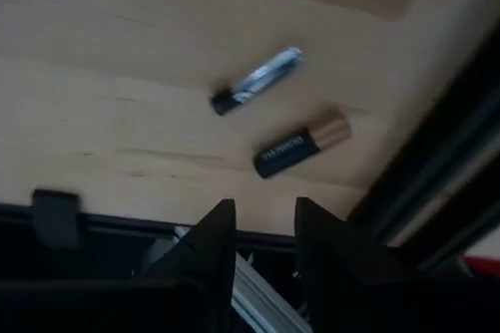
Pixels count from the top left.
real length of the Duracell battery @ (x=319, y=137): 4.8 cm
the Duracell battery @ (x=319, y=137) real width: 1.4 cm
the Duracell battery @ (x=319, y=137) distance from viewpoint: 15.2 cm
